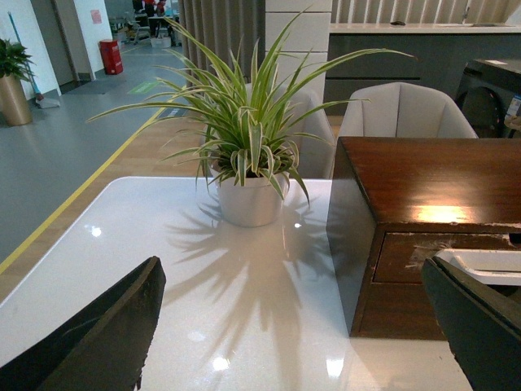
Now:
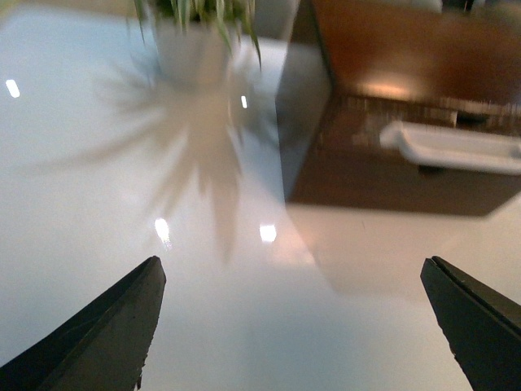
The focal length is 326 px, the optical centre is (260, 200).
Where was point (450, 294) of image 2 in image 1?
on the gripper
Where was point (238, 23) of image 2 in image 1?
[286, 174]
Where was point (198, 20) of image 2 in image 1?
[253, 177]
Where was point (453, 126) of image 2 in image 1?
[508, 249]
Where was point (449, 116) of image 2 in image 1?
[501, 239]
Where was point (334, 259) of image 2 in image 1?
out of view
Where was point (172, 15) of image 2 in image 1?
[233, 175]
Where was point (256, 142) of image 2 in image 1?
[312, 272]
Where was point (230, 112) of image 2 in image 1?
[285, 245]
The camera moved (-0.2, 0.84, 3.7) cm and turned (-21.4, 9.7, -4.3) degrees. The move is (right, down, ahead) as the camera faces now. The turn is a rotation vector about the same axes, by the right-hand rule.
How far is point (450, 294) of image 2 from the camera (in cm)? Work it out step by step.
Match in image 1: it moves with the camera, so can't triangulate
Depth by eye ≈ 8.8 cm
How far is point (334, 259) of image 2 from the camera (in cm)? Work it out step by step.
Match in image 1: out of view, so can't triangulate
Depth by eye ≈ 43.7 cm
